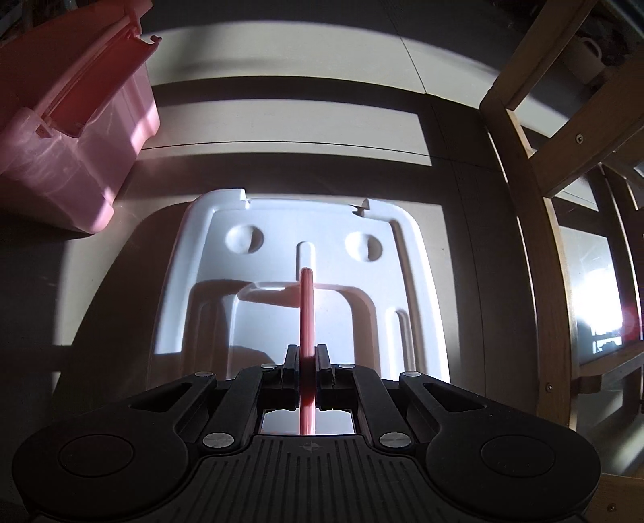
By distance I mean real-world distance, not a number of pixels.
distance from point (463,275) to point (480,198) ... 9.9 centimetres
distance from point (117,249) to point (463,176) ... 35.9 centimetres
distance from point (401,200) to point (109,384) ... 31.0 centimetres
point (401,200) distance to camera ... 26.8 centimetres
